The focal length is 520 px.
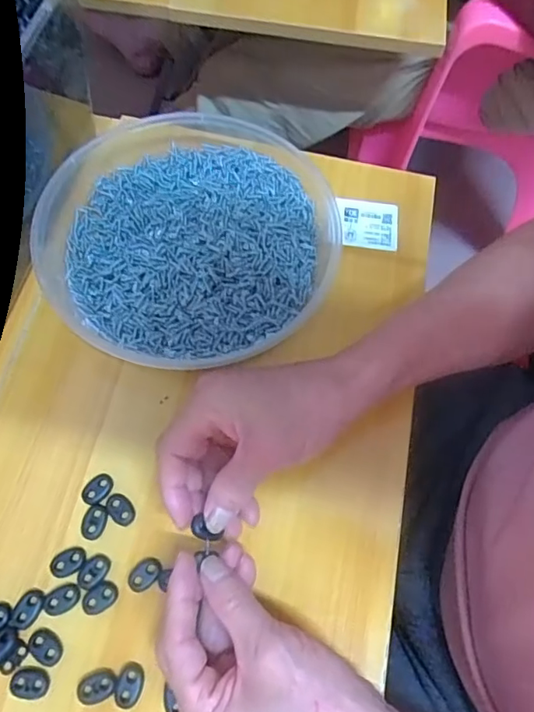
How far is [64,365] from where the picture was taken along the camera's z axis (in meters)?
0.384

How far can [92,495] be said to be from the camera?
34.9 cm

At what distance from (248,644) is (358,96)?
68.3cm

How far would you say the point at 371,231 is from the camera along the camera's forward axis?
0.453m

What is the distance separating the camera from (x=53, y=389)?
379mm

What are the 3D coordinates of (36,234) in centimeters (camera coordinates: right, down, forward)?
(-16.7, -8.8, 37.8)

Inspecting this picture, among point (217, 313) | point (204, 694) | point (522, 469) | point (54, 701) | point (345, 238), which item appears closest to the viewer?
point (204, 694)

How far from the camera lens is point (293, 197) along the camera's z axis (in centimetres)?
42.8

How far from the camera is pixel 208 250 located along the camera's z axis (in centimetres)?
39.7

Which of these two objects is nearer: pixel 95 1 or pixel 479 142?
pixel 95 1

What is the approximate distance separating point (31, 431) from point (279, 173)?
27.9 cm

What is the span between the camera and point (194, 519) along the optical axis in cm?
31.3

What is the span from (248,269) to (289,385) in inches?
5.16

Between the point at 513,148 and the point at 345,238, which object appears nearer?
the point at 345,238

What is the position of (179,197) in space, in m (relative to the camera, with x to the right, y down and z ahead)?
(-0.072, -0.131, 0.432)

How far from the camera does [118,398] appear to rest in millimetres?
379

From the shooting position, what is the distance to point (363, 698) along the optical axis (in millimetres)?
258

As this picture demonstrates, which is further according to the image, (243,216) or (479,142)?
(479,142)

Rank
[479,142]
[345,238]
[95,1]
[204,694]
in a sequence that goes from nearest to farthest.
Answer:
[204,694], [345,238], [95,1], [479,142]

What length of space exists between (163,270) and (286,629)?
0.253 meters

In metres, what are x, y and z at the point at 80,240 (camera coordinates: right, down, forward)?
(-0.150, -0.093, 0.420)

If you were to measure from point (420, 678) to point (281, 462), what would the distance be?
21.9 cm

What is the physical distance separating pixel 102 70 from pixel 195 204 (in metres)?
0.997
